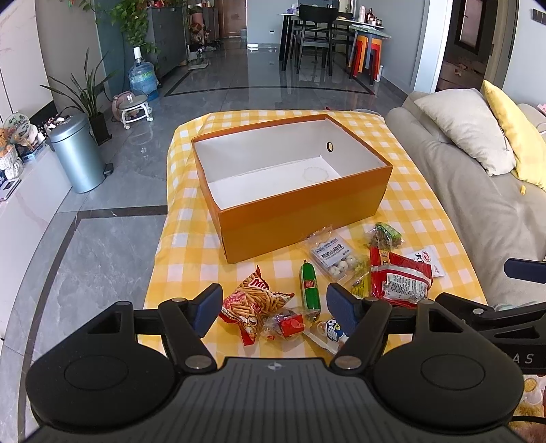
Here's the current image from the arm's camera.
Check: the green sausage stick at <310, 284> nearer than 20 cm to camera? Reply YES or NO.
NO
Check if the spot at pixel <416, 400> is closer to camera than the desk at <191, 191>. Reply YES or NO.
YES
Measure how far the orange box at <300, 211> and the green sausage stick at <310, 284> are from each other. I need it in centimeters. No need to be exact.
10 cm
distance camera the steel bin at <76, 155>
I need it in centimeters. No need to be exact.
98 cm
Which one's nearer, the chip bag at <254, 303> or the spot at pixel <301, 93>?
the chip bag at <254, 303>
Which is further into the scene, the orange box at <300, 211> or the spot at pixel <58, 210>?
the spot at pixel <58, 210>
